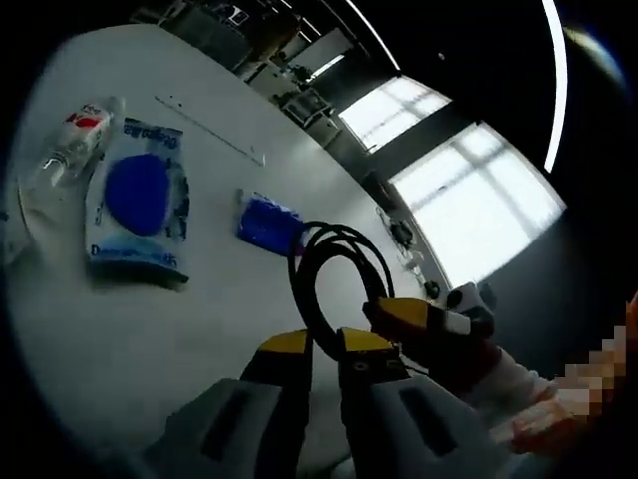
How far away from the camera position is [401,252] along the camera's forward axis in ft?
4.13

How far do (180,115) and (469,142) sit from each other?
3075mm

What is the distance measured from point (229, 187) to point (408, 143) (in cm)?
302.6

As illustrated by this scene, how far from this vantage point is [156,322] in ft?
0.41

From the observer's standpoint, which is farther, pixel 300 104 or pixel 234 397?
pixel 300 104

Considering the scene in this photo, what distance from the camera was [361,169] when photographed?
3.04 m

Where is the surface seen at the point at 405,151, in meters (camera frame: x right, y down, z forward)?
(1.136, -1.225, 2.678)

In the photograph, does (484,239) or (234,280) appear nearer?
(234,280)

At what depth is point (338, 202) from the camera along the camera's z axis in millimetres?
732

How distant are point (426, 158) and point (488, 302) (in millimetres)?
2787

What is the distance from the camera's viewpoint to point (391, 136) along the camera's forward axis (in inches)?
116.54

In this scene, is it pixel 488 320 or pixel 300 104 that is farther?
pixel 300 104

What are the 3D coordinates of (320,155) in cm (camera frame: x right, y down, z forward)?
(-2.4, -38.5, 94.0)

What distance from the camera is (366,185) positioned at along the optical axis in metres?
2.28

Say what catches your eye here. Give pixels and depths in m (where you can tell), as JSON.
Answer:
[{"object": "clear bottle", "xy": [68, 150]}, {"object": "small blue packet", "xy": [268, 224], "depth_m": 0.316}, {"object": "blue-printed pouch", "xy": [136, 208]}]

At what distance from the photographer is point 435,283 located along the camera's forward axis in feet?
4.56

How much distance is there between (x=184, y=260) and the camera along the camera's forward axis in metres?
0.18

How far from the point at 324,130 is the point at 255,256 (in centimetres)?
328.4
